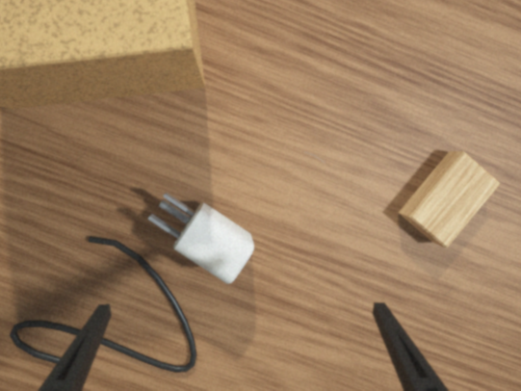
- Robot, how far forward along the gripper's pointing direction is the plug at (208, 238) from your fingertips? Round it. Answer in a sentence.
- It's 2 inches.
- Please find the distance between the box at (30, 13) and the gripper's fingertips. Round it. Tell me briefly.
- Around 5 inches to the box at (30, 13).
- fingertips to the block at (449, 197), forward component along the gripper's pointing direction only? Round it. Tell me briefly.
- About 3 inches along the axis.
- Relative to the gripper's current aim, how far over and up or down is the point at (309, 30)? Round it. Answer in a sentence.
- Shift it 1 inch right and 3 inches up.
